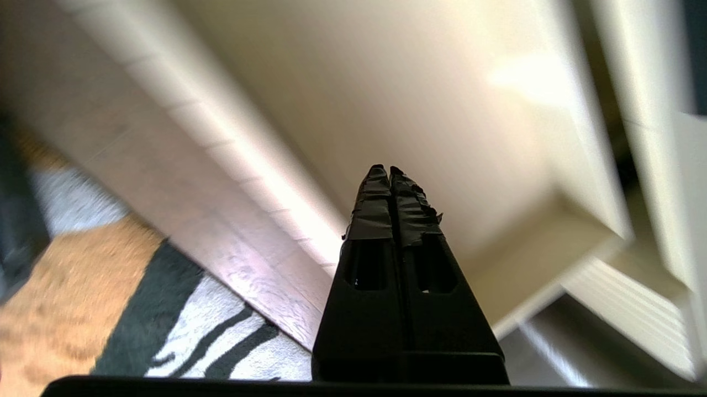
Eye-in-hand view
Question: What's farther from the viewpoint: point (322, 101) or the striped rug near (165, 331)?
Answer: The striped rug near (165, 331) sits farther back.

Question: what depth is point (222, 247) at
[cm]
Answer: 60 cm or so.

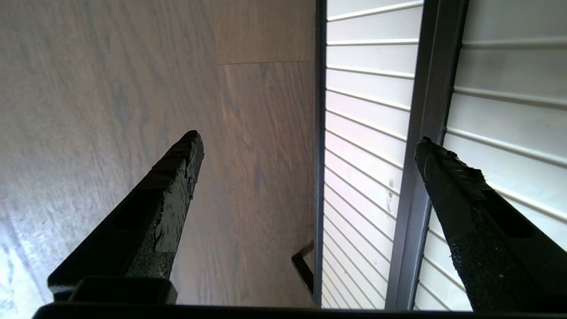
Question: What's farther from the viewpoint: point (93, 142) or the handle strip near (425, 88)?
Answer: Point (93, 142) sits farther back.

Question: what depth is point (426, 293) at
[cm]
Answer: 18 cm or so.

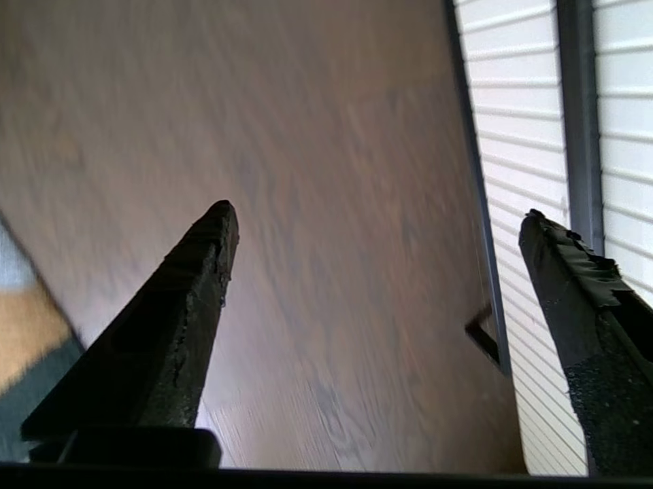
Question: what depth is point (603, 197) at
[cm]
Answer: 24 cm or so.

